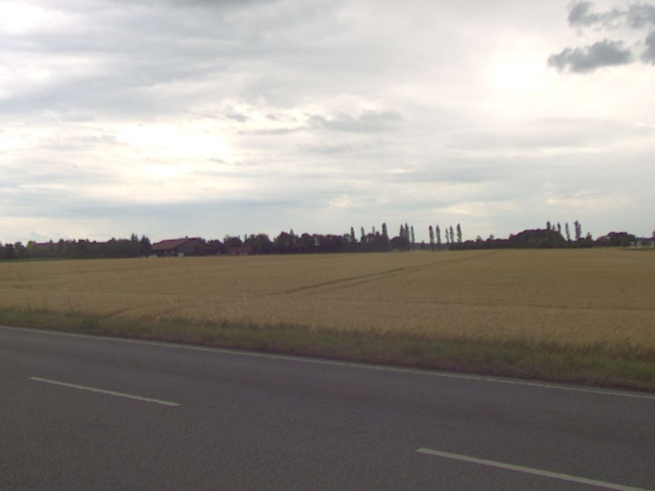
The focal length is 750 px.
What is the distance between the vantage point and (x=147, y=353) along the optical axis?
12.6 meters

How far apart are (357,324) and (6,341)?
7.61 m

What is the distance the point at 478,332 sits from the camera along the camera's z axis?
14948 millimetres

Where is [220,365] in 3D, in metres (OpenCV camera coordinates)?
(-1.61, 1.74, 11.02)

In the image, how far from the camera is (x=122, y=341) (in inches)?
578

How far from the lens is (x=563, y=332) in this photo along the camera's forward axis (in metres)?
14.3

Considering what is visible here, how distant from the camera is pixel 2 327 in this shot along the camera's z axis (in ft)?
59.8

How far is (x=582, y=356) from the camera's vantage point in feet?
34.9

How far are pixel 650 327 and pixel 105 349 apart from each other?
34.7 feet

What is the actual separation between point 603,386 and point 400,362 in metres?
2.98

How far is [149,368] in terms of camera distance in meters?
10.8

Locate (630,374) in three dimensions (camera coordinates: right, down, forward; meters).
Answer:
(3.68, 1.54, 9.39)

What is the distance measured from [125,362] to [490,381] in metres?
5.42

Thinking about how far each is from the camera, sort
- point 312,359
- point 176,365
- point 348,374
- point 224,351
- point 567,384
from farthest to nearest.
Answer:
point 224,351 > point 312,359 > point 176,365 > point 348,374 > point 567,384

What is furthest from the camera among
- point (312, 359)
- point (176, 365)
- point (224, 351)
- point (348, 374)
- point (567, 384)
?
point (224, 351)

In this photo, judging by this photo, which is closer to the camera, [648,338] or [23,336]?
[648,338]

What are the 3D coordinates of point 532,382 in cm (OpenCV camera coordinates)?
(254, 166, 953)

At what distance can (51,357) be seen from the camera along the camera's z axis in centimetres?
1192

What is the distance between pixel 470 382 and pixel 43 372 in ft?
19.1

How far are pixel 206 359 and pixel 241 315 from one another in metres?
8.70

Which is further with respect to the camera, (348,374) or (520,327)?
(520,327)

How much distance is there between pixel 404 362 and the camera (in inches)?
435

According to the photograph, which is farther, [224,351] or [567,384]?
[224,351]
